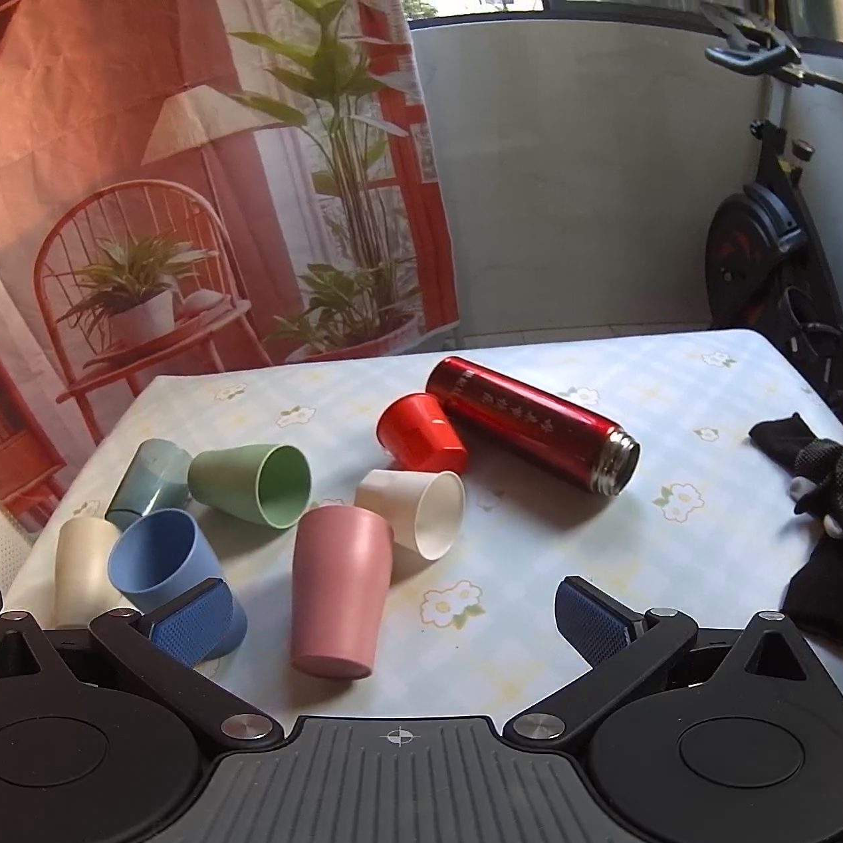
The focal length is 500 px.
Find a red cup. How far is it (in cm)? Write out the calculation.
Pixel: (415, 427)
Edges: (394, 456), (451, 425)
Size in pixels = sqrt((451 - 394)**2 + (456 - 425)**2) = 65 px
Physical size ~ 5.5 cm
Distance = focal length * physical size / size in pixels = 500 * 5.5 / 65 = 42.3 cm
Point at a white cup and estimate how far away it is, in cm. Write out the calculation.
Pixel: (422, 505)
Edges: (408, 548), (410, 472)
Size in pixels = sqrt((410 - 408)**2 + (548 - 472)**2) = 76 px
Physical size ~ 5.4 cm
Distance = focal length * physical size / size in pixels = 500 * 5.4 / 76 = 35.5 cm
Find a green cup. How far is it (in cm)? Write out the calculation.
Pixel: (259, 484)
Edges: (249, 445), (249, 521)
Size in pixels = 521 - 445 = 76 px
Physical size ~ 6.4 cm
Distance = focal length * physical size / size in pixels = 500 * 6.4 / 76 = 42.1 cm
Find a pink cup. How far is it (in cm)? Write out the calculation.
Pixel: (341, 565)
Edges: (335, 678), (346, 505)
Size in pixels = sqrt((346 - 335)**2 + (678 - 505)**2) = 173 px
Physical size ~ 11.6 cm
Distance = focal length * physical size / size in pixels = 500 * 11.6 / 173 = 33.5 cm
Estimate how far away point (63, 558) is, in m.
0.36
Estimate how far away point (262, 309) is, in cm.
100.6
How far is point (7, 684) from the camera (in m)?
0.05
